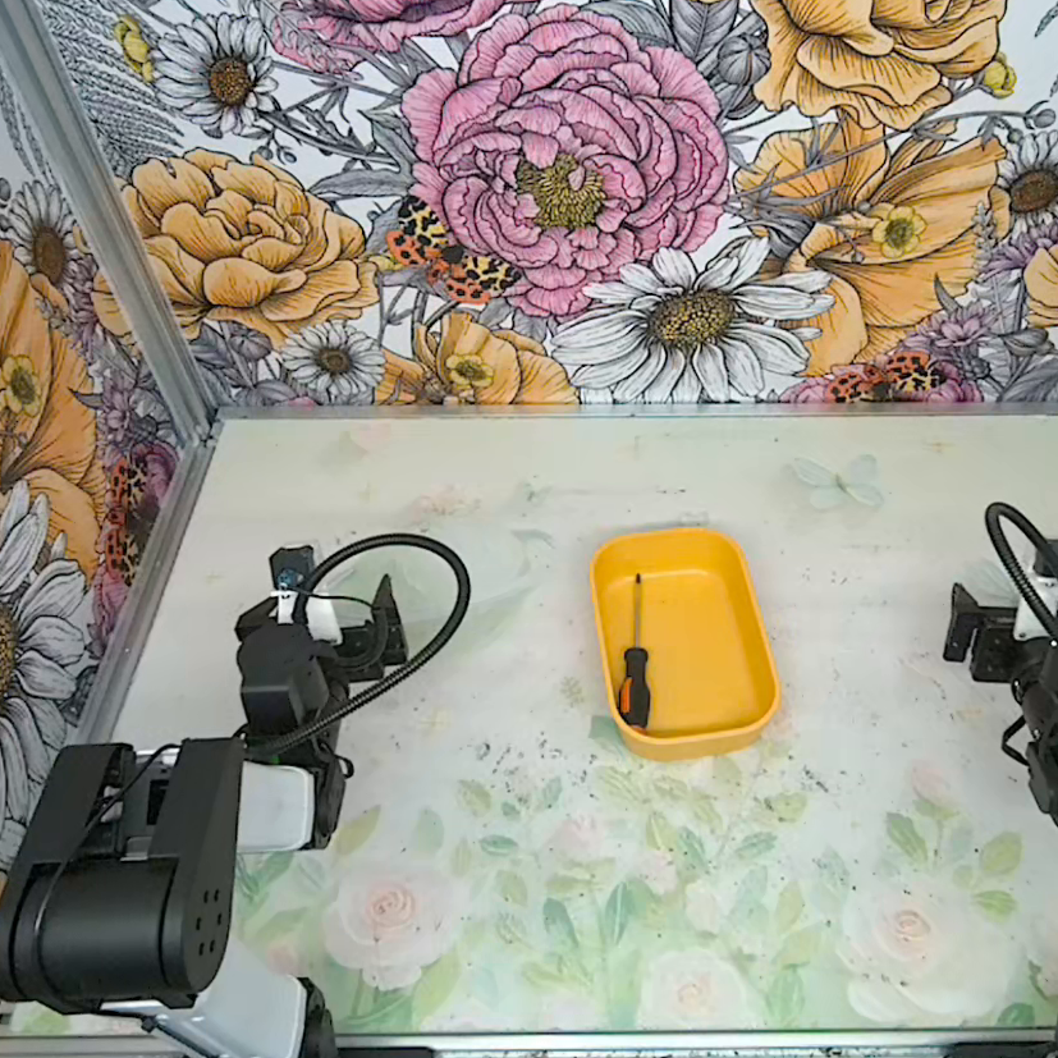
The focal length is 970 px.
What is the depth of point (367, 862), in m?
0.88
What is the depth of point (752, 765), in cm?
93.8
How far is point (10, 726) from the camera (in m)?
0.90
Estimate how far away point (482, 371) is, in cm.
123.3
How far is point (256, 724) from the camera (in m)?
0.72
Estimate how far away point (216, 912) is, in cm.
49.1
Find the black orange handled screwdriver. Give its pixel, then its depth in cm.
(635, 706), 95.8 cm
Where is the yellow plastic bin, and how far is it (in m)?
(690, 599), 1.056 m
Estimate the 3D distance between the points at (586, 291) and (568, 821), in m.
0.59
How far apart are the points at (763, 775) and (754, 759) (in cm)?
1.8
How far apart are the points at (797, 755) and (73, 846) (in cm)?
64.4
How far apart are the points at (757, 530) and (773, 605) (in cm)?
11.1
